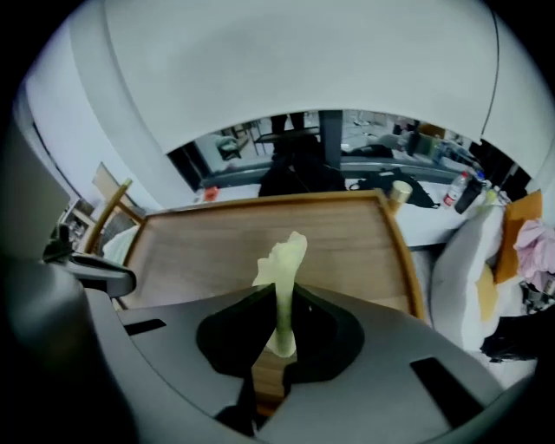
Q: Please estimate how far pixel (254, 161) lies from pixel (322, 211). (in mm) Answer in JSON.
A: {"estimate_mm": 903}
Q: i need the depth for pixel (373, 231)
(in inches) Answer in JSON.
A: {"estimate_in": 6.4}
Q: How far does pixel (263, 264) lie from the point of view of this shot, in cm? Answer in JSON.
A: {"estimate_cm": 12.4}
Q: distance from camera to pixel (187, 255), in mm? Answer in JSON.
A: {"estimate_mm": 210}
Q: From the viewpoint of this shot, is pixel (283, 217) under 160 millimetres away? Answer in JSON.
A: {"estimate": false}
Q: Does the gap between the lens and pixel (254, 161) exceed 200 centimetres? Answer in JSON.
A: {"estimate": false}
